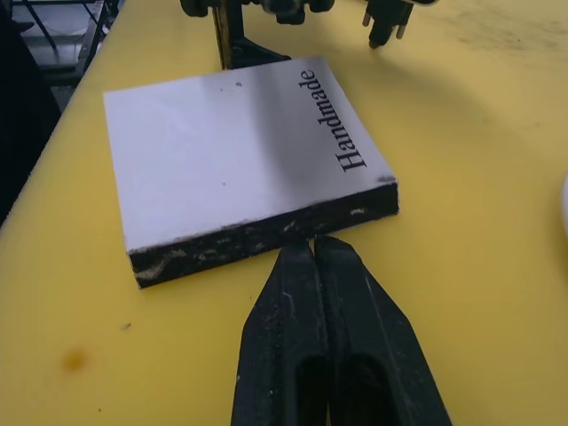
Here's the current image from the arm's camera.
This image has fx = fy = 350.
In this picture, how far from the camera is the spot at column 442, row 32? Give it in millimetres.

221

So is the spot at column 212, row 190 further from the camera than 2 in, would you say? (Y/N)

Y.

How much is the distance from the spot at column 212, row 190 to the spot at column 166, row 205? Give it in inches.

0.6

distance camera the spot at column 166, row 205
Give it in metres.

0.101

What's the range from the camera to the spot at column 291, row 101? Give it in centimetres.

13.1

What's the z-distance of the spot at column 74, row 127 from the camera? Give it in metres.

0.148

